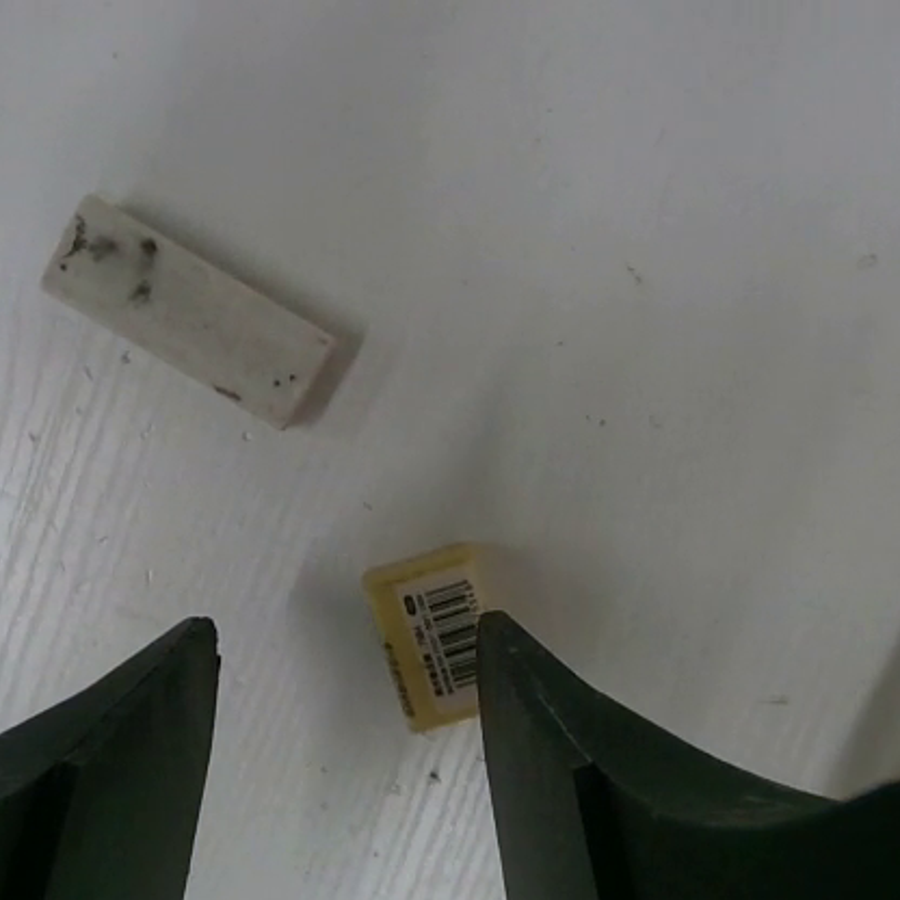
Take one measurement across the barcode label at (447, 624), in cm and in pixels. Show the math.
Physical size ≈ 2.6 cm
Edge pixels: (430, 576), (474, 701)
Size in the image = √((474 − 430)² + (701 − 576)²) = 133 px
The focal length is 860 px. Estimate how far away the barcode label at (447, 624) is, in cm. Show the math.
Depth = focal length × physical size ÷ size in the image = 860 × 2.6 ÷ 133 = 16.8 cm
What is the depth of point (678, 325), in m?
0.167
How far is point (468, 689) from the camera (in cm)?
16.7
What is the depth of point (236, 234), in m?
0.167
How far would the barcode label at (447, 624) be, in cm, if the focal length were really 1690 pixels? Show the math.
Depth = focal length × physical size ÷ size in the image = 1690 × 2.6 ÷ 133 = 33.0 cm
